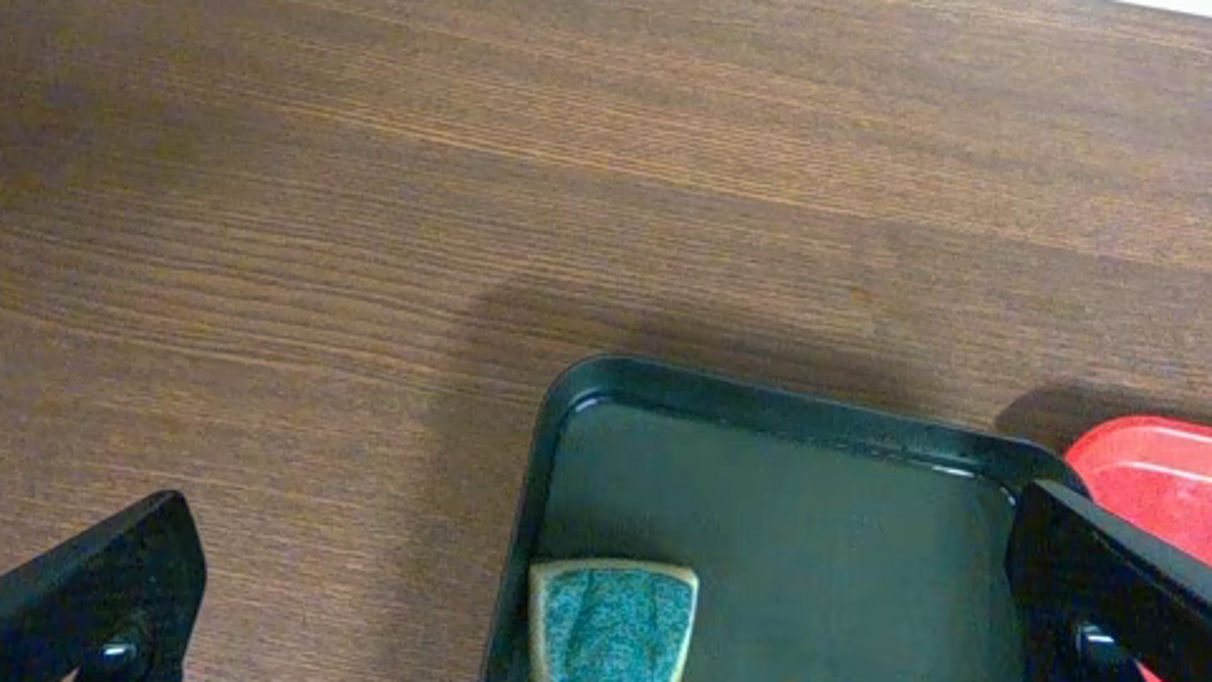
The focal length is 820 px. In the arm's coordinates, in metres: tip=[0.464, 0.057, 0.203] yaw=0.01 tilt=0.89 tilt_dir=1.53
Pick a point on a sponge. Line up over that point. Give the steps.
Sponge: at (612, 604)
Where the gripper would land: (569, 589)
Error right in the image ~ 0.014 m
Error up in the image ~ -0.004 m
Image right, in the arm's axes = (cos(yaw), sin(yaw)) = (cos(0.01), sin(0.01)) = (1.000, 0.010)
Image up, in the arm's axes = (-sin(yaw), cos(yaw)) = (-0.010, 1.000)
Move = error right * image right + error up * image up = 0.014 * (1.000, 0.010) + (-0.004) * (-0.010, 1.000) = (0.014, -0.004) m
Goal = tip + move = (0.464, 0.057) + (0.014, -0.004) = (0.478, 0.053) m
Length of the move = sqrt(0.014**2 + (-0.004)**2) = 0.015 m
Lined up before the move (within 0.02 m)? 0.015 < 0.02, so yes
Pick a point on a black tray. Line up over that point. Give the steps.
Black tray: at (829, 506)
Where the gripper would land: (569, 589)
Error right in the image ~ 0.095 m
Error up in the image ~ 0.030 m
Image right, in the arm's axes = (cos(yaw), sin(yaw)) = (cos(0.01), sin(0.01)) = (1.000, 0.010)
Image up, in the arm's axes = (-sin(yaw), cos(yaw)) = (-0.010, 1.000)
Move = error right * image right + error up * image up = 0.095 * (1.000, 0.010) + 0.030 * (-0.010, 1.000) = (0.095, 0.031) m
Goal = tip + move = (0.464, 0.057) + (0.095, 0.031) = (0.559, 0.088) m
Length of the move = sqrt(0.095**2 + 0.031**2) = 0.100 m
Lined up before the move (within 0.02 m)? 0.100 >= 0.02, so no
